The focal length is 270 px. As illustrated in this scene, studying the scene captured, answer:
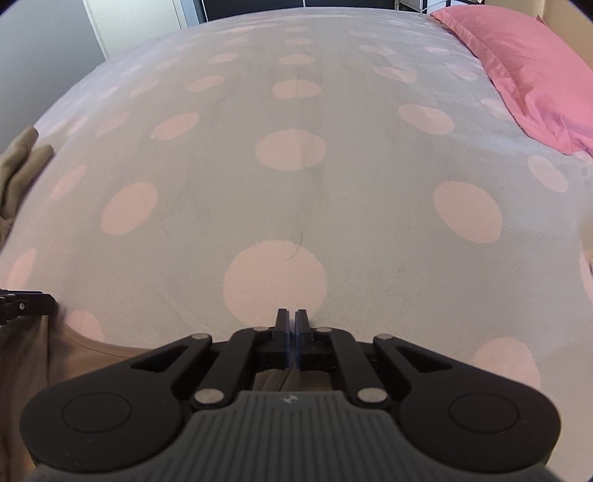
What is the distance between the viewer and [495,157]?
24.5 cm

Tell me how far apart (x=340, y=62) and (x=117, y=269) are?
464mm

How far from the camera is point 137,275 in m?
0.205

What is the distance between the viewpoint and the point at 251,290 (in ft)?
0.623

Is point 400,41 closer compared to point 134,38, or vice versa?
point 400,41

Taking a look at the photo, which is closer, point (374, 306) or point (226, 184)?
point (374, 306)

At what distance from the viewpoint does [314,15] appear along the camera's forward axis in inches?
28.26

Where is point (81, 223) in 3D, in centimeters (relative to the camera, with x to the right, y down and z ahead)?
(-23.8, -2.9, 24.9)

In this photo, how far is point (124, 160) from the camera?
30.4 cm

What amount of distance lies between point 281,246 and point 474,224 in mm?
164

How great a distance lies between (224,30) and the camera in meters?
0.696

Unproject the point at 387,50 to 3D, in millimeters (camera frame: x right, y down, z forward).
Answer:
(198, -410, 443)

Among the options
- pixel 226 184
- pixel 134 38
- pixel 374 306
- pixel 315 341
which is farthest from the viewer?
pixel 134 38

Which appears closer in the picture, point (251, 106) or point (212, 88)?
point (251, 106)

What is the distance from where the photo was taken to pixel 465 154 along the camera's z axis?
0.813 feet

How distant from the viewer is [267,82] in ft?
1.238

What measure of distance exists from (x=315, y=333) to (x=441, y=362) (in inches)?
1.99

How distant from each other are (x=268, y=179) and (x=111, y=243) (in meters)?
0.164

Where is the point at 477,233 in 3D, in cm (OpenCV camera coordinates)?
(15.5, -1.4, 19.5)

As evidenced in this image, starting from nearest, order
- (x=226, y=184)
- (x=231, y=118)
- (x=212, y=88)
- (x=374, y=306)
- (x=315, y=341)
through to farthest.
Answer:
(x=315, y=341), (x=374, y=306), (x=226, y=184), (x=231, y=118), (x=212, y=88)

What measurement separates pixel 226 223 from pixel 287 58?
402mm

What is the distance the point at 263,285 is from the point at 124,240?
0.145m

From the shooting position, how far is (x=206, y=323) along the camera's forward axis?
17.9cm
